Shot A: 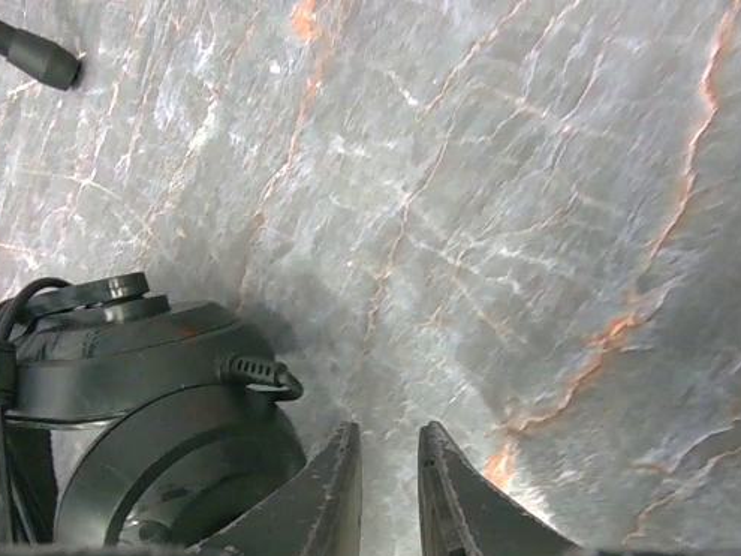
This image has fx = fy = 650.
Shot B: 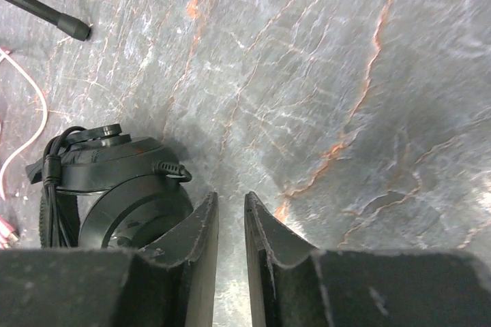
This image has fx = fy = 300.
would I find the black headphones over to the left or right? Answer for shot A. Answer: left
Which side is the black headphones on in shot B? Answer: left
